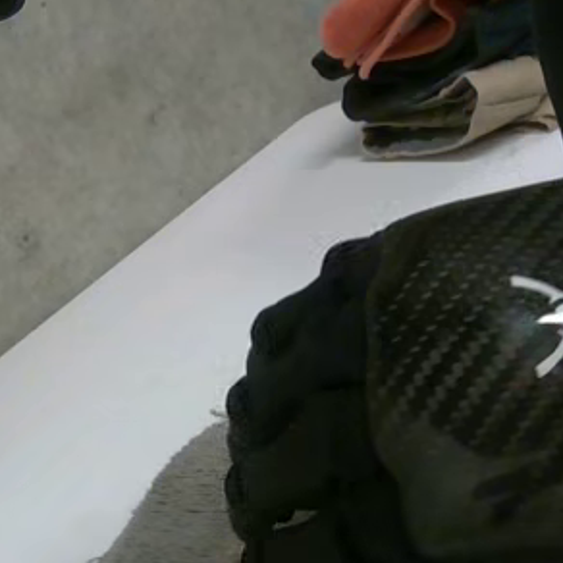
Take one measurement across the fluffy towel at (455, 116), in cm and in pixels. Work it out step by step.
True size ≈ 4.8 cm
Endpoints: (449, 85), (462, 145)
Size in pixels = sqrt((462 - 449)^2 + (145 - 85)^2) = 61 px
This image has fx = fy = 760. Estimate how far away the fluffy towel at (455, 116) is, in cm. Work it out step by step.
Distance = focal length * true size / size in pixels = 760 * 4.8 / 61 = 59.8 cm
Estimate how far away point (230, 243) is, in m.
0.683
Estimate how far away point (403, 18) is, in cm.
57.7
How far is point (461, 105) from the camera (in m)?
0.594
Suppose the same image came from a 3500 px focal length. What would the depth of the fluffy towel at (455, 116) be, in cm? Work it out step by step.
Distance = focal length * true size / size in pixels = 3500 * 4.8 / 61 = 275.4 cm
